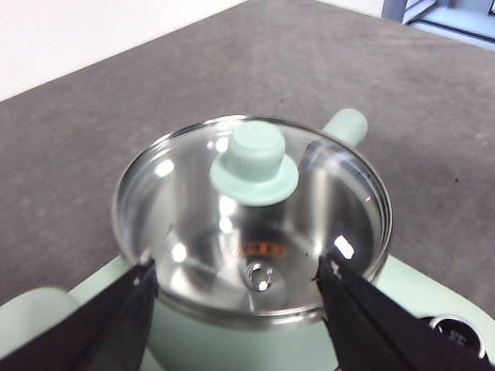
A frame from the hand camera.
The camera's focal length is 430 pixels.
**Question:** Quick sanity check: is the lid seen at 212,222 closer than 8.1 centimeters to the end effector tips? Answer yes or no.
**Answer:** no

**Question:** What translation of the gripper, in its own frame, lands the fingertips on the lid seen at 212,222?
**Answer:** 1.9 centimeters to the left; 6.3 centimeters down; 14.7 centimeters forward

